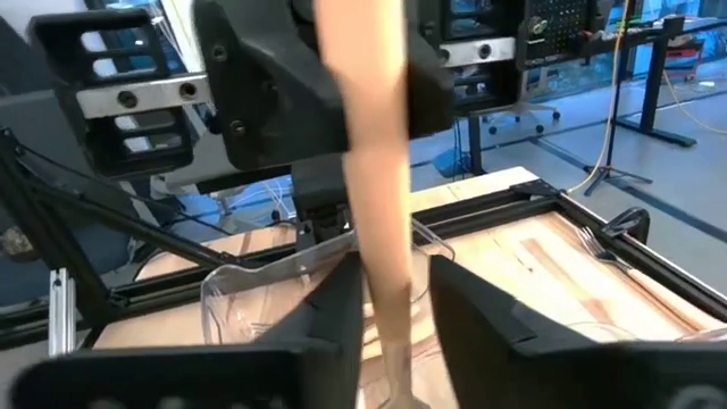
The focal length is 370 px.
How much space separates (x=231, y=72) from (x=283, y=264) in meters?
0.451

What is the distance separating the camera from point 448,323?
0.285 feet

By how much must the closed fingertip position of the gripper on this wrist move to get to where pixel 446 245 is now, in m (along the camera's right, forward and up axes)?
(0.106, 0.456, -0.046)

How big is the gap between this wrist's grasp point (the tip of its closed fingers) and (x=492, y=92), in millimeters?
113

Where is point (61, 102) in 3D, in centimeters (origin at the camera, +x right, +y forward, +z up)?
(-10.5, 12.4, 3.4)

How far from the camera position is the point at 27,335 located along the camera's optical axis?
0.539 m

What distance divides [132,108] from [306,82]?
0.301 feet

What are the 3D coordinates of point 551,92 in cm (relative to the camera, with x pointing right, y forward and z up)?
(170.4, 344.8, 104.8)

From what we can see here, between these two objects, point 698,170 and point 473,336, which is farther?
point 698,170

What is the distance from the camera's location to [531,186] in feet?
2.098

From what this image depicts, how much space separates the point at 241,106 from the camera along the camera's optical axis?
0.406 feet

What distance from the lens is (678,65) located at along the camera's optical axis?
3.436m

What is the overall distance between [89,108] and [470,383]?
14.9cm

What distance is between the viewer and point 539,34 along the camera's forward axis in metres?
1.920

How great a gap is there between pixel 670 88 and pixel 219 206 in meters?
3.967

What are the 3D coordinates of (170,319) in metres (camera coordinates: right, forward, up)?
(-0.291, 0.530, -0.169)

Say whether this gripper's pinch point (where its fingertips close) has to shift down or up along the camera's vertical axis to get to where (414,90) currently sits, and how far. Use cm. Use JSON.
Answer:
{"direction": "up", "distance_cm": 4.4}

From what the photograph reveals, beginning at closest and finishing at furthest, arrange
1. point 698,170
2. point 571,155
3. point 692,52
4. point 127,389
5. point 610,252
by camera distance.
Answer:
point 127,389, point 610,252, point 698,170, point 571,155, point 692,52

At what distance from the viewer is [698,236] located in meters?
1.748

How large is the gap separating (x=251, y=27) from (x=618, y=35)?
2577 millimetres

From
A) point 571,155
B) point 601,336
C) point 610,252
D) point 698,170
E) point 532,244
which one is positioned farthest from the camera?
point 571,155

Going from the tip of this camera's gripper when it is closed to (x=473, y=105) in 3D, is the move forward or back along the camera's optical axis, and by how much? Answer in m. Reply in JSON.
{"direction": "forward", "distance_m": 0.067}

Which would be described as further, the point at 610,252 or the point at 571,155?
the point at 571,155

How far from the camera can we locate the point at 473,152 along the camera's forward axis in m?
2.662

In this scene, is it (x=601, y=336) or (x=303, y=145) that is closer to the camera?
(x=303, y=145)

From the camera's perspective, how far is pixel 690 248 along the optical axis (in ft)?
5.548

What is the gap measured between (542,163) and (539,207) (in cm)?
235.6
